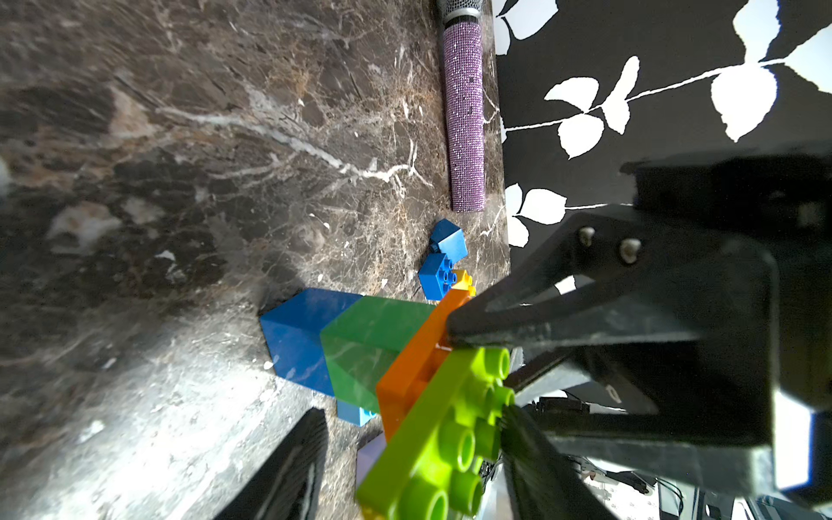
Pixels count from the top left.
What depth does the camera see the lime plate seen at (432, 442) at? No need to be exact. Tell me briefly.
7 cm or so.
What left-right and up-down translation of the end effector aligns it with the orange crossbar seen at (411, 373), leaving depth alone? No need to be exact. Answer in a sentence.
The offset is 0 cm right and 2 cm up.
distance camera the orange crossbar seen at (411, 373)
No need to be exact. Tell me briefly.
Somewhere near 9 cm.
